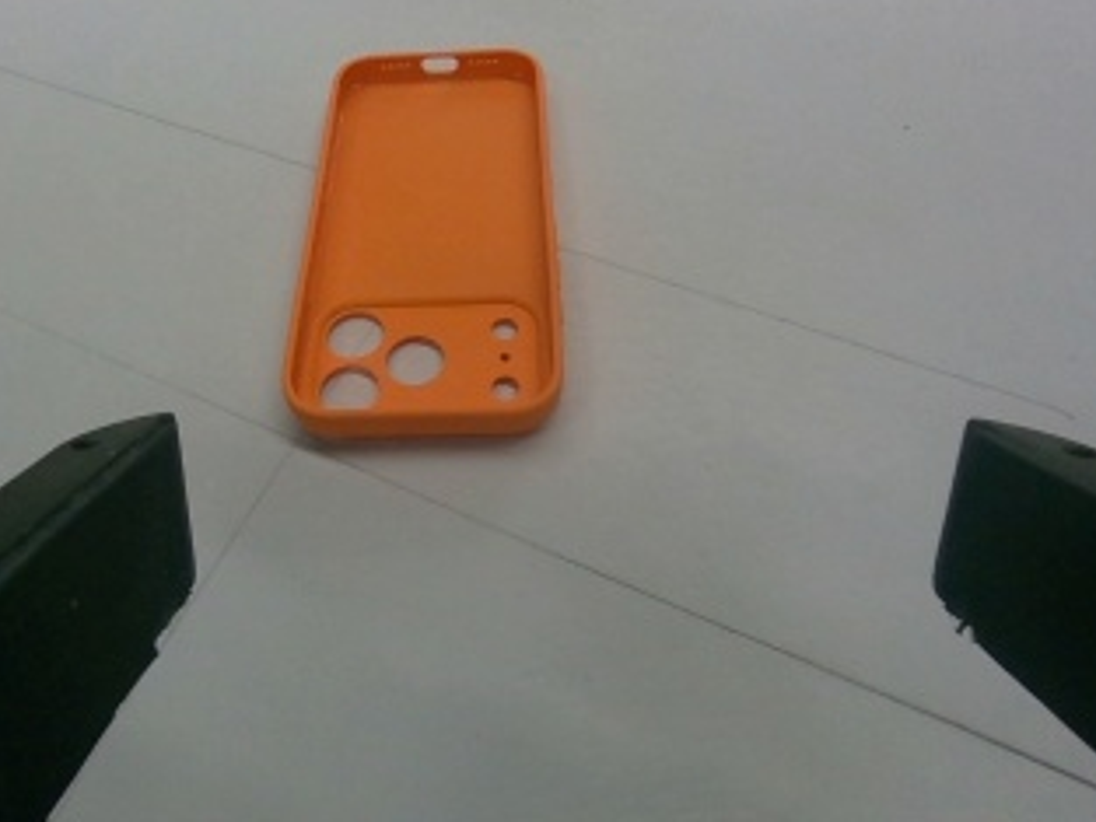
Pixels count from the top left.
1. Would the phone case at <425, 330> go between two walls 56 millimetres apart?
A) No
B) Yes
A
2. Camera-to-phone case at <425, 330> range?
A) 224 millimetres
B) 126 millimetres
A
